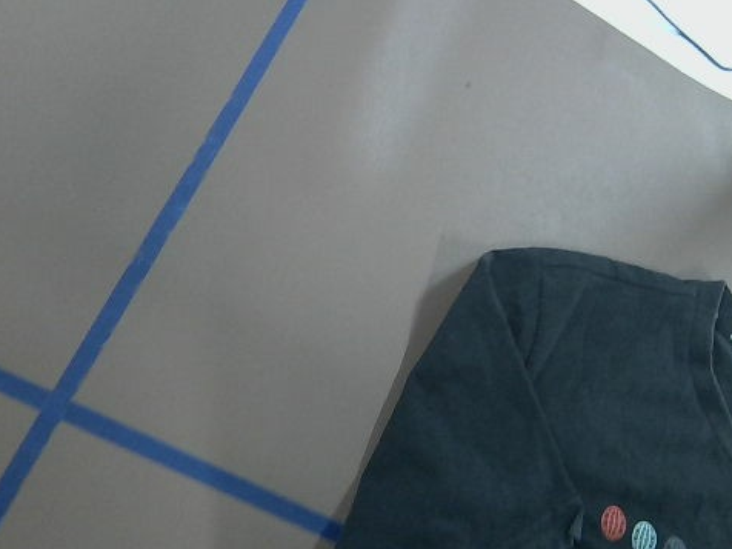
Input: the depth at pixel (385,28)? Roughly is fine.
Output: 46 centimeters
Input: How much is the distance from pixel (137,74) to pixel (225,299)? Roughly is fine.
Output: 13 centimeters
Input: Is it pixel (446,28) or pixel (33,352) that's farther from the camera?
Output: pixel (446,28)
